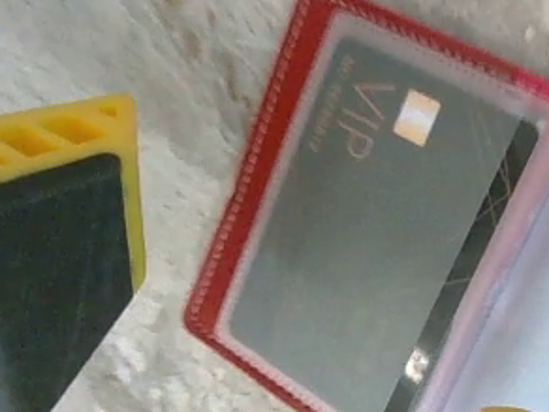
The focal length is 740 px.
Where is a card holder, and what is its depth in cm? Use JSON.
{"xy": [452, 237], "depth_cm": 17.6}
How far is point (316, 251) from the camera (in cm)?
19.3
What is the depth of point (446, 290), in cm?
17.8
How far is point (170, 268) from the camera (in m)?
0.22
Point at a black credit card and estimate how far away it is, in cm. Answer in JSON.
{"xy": [405, 166], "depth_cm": 18.0}
